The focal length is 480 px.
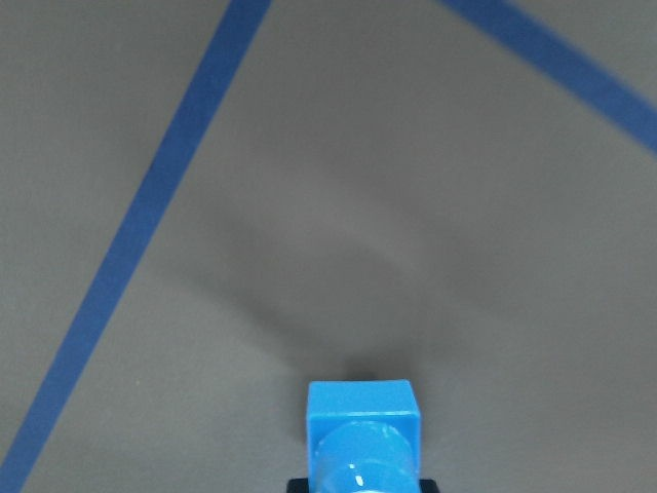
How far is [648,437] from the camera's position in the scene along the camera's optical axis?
16.0 centimetres

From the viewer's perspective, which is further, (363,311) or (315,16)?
(363,311)

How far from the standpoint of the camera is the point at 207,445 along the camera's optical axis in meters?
0.165

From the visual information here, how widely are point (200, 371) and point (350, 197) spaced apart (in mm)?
75

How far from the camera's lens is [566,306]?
0.482 feet

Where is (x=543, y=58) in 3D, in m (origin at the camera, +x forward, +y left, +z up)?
(0.130, -0.059, 0.052)

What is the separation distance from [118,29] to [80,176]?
4.4 centimetres

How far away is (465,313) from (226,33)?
4.24 inches

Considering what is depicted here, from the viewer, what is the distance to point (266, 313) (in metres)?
0.150

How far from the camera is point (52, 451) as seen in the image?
16.9 centimetres

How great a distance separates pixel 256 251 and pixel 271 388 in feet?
0.154

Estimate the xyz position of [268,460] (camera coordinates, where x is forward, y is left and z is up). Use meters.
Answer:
(0.165, 0.021, -0.073)

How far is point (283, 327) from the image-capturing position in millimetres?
151

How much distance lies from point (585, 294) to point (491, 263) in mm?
31

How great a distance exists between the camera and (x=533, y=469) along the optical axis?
0.163m

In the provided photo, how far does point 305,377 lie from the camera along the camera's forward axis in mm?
155

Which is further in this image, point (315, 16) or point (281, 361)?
point (281, 361)

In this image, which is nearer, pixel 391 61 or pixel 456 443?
pixel 391 61

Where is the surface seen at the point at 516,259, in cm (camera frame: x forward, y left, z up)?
(14.4, -5.6, -0.3)

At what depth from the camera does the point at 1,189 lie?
14.2 centimetres

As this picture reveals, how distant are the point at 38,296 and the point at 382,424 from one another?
0.376 feet
